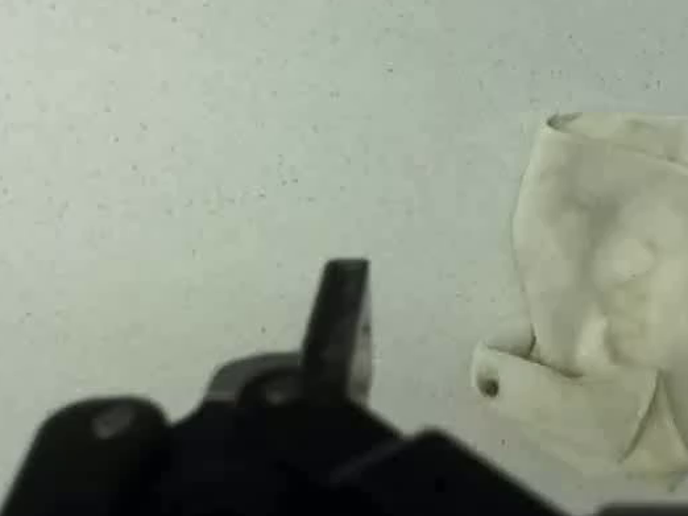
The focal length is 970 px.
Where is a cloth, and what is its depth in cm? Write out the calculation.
Location: (642, 226)
Edges: (606, 472), (649, 117)
Apparent size = sqrt((649 - 606)**2 + (472 - 117)**2) = 358 px
Physical size ~ 22.0 cm
Distance = focal length * physical size / apparent size = 970 * 22.0 / 358 = 59.6 cm
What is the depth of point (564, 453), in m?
0.591
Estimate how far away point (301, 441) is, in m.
0.106
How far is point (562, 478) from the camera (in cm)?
59.6
